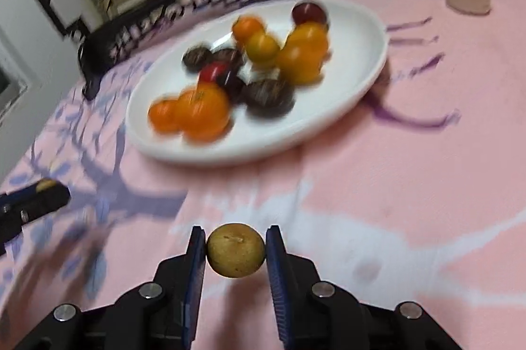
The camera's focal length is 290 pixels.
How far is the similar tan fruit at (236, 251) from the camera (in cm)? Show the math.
True span ≈ 2.4 cm
Endpoints: (235, 222), (237, 278)
Span in pixels = √((237 − 235)² + (278 − 222)²) = 56 px
Depth = focal length × true span ÷ span in pixels = 290 × 2.4 ÷ 56 = 12.4 cm
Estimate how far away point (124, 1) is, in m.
1.252
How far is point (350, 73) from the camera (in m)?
0.228
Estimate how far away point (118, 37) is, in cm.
46.7
